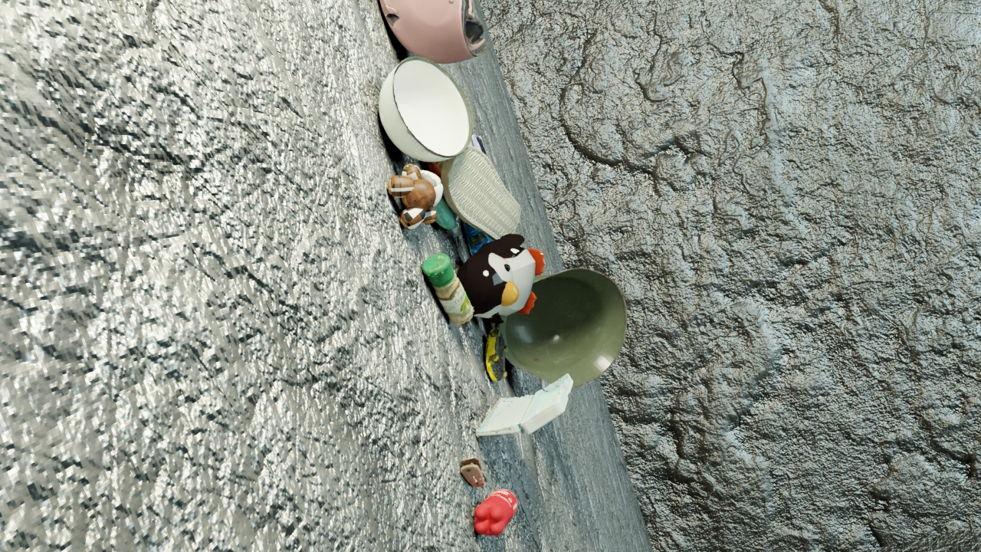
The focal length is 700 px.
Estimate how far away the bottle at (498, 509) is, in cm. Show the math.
Edges: (510, 490), (478, 534)
Physical size ≈ 7.0 cm
Size in pixels = √((510 − 478)² + (534 − 490)²) = 54 px
Depth = focal length × physical size / size in pixels = 700 × 7.0 / 54 = 90.7 cm
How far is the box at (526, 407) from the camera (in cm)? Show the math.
Edges: (476, 430), (568, 396)
Physical size ≈ 15.0 cm
Size in pixels = √((568 − 476)² + (430 − 396)²) = 98 px
Depth = focal length × physical size / size in pixels = 700 × 15.0 / 98 = 107.1 cm
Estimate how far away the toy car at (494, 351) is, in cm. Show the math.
Edges: (493, 327), (495, 382)
Physical size ≈ 9.4 cm
Size in pixels = √((495 − 493)² + (382 − 327)²) = 55 px
Depth = focal length × physical size / size in pixels = 700 × 9.4 / 55 = 119.6 cm
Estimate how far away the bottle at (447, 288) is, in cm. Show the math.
Edges: (431, 255), (463, 323)
Physical size ≈ 10.9 cm
Size in pixels = √((463 − 431)² + (323 − 255)²) = 75 px
Depth = focal length × physical size / size in pixels = 700 × 10.9 / 75 = 101.7 cm
